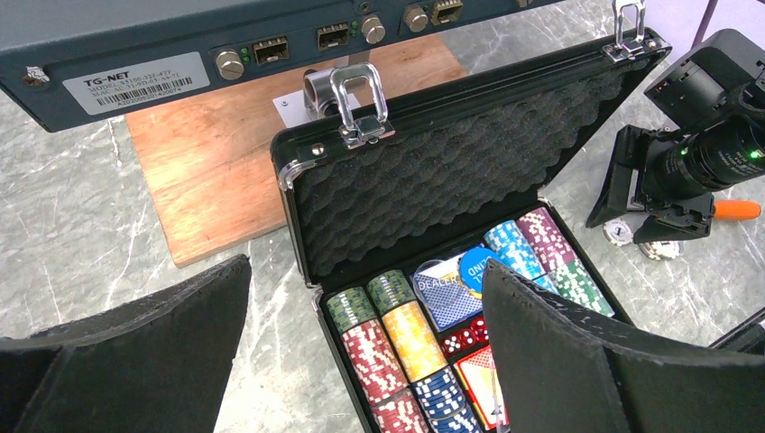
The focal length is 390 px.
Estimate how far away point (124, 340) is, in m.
0.07
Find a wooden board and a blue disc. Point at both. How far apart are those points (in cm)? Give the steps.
Wooden board: at (203, 135), depth: about 47.0 cm
Blue disc: at (474, 261), depth: about 41.4 cm
Offset across the image: about 34.6 cm
Depth offset = 47.0 - 41.4 = 5.6 cm
Total distance = sqrt(offset across the image^2 + depth offset^2) = sqrt(34.6^2 + 5.6^2) = 35.1 cm
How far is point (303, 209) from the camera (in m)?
0.27
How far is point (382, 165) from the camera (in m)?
0.26
